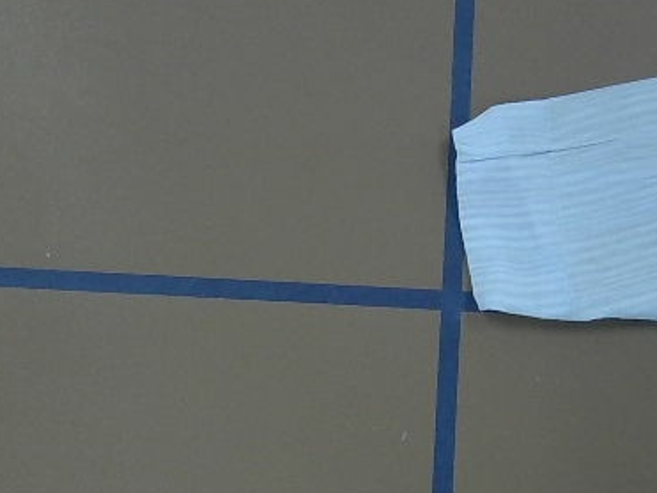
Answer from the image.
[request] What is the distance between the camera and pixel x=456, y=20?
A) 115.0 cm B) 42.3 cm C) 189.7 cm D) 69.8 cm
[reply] B
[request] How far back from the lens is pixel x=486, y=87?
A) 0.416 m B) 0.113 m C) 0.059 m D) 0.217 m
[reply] A
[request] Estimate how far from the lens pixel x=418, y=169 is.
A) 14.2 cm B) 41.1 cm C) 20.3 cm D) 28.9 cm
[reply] B
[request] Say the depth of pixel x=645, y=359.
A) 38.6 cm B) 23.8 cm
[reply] A
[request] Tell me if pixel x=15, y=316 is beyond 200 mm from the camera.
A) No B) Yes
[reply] B
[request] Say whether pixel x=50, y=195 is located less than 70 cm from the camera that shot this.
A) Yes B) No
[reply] A
